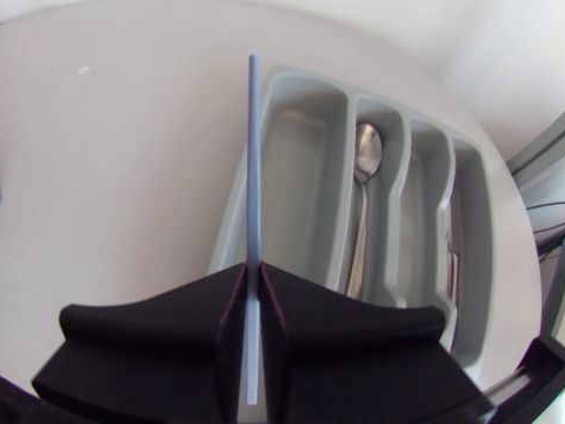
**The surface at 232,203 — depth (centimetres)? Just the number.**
19.3

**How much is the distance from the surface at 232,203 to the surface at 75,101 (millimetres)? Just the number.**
284

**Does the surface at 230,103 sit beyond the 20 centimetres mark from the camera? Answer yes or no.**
Yes

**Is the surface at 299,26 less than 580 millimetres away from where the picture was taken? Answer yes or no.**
Yes

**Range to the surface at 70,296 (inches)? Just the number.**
7.2

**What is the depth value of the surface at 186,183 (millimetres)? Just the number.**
247

